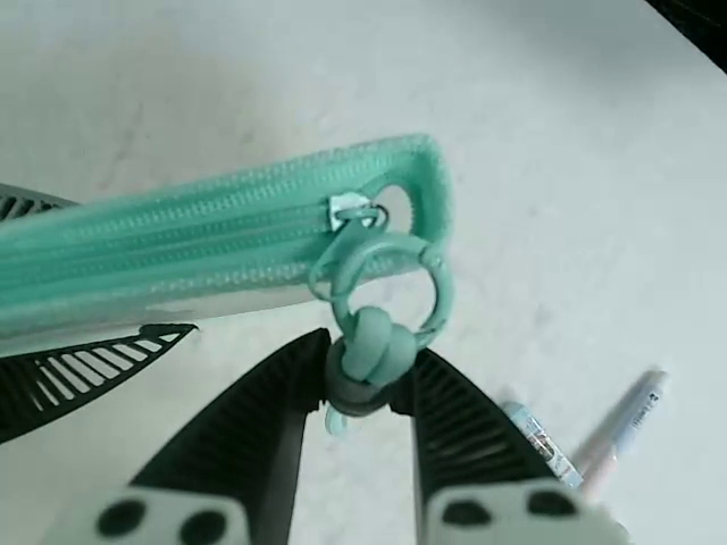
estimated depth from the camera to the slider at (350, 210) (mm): 113
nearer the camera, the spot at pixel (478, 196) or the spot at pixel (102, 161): spot at pixel (102, 161)
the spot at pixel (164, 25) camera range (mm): 298
